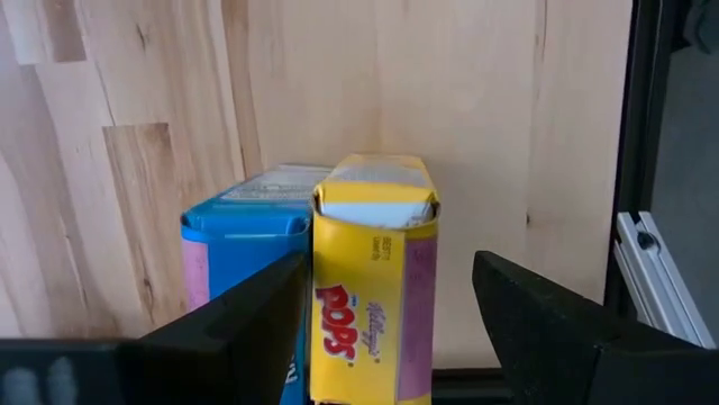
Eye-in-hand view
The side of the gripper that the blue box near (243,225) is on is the left.
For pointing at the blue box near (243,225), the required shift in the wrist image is up.
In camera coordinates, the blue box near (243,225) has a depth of 11cm.
